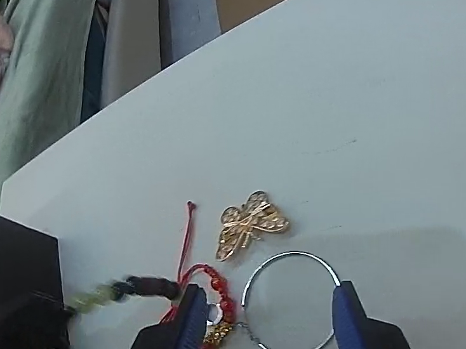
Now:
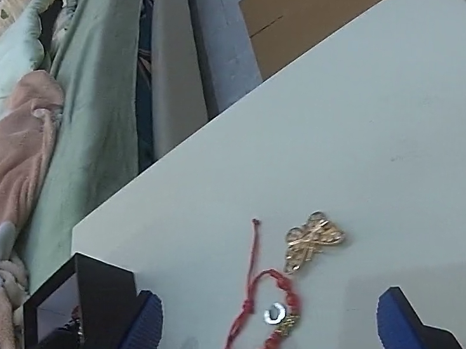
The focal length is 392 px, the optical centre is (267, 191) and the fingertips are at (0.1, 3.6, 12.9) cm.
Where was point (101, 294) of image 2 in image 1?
[17, 261]
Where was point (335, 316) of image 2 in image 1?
[272, 308]
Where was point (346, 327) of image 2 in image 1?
[285, 319]
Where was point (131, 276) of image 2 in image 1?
[54, 243]
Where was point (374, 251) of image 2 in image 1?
[319, 239]
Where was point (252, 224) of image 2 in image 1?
[188, 207]
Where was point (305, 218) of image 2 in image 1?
[244, 198]
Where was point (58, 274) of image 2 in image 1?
out of view
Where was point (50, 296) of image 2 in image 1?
out of view
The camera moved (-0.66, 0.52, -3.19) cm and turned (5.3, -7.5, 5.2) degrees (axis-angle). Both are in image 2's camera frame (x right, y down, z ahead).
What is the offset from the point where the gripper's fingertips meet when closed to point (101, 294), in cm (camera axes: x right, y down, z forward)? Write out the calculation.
Match in image 1: (17, 261)
Lens distortion: too large to triangulate
Estimated depth ≈ 27.0 cm
Right of the camera ≈ -12.6 cm
Down from the camera ≈ 7.8 cm
Offset = (right, down, depth) - fingertips = (-12.6, 7.8, 27.0) - (0.1, 3.6, 12.9) = (-12.7, 4.2, 14.1) cm
Between the fingers? no
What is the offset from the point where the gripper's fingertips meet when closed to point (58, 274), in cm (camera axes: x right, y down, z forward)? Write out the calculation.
Match in image 1: out of view, so can't triangulate
Estimated depth ≈ 28.7 cm
Right of the camera ≈ -17.4 cm
Down from the camera ≈ 6.9 cm
Offset = (right, down, depth) - fingertips = (-17.4, 6.9, 28.7) - (0.1, 3.6, 12.9) = (-17.5, 3.3, 15.8) cm
Between the fingers? no
